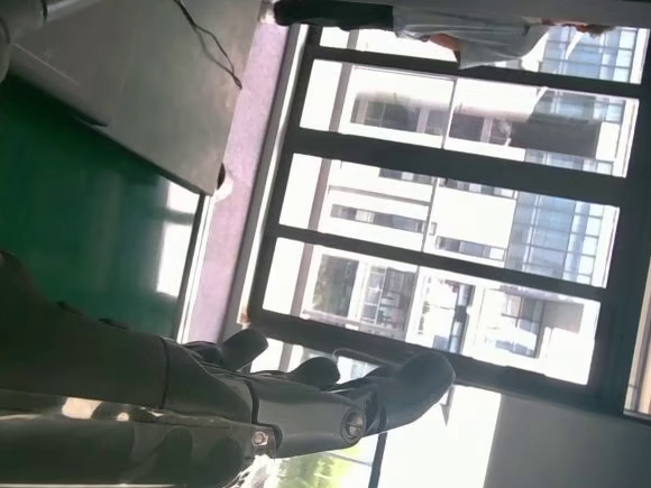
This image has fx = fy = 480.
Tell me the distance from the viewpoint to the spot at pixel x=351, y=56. 2903 millimetres.
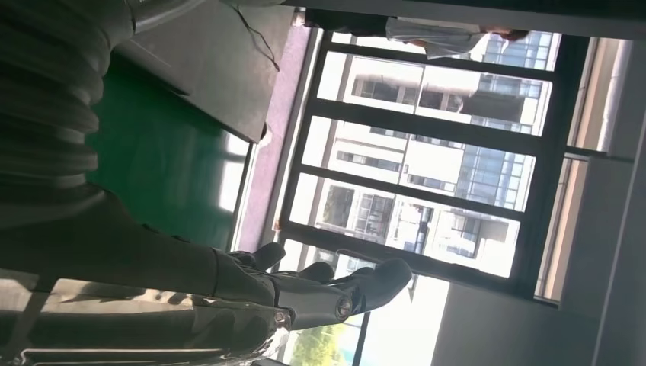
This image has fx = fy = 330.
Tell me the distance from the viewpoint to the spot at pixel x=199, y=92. 537 millimetres.
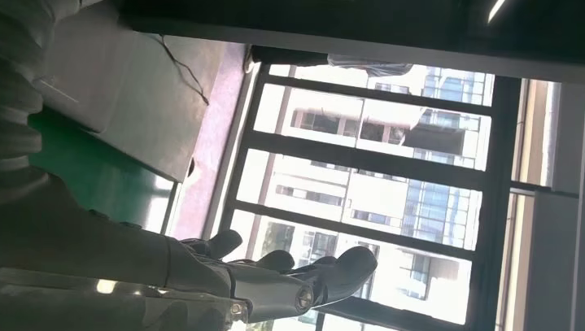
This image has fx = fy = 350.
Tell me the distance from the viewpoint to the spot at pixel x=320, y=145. 2783 millimetres.
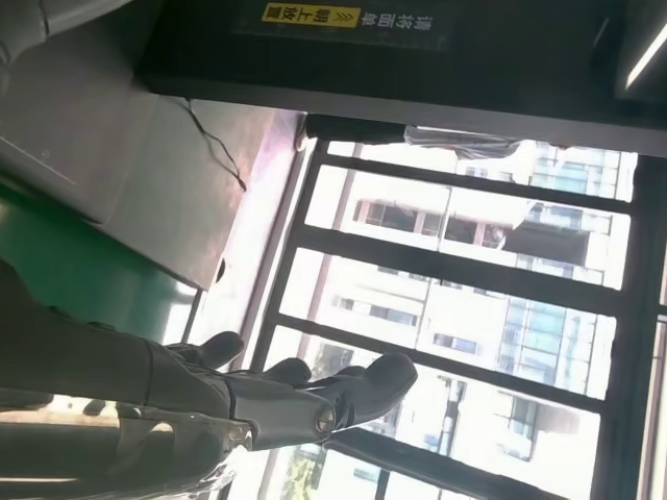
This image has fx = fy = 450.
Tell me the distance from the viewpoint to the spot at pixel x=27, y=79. 317 millimetres.
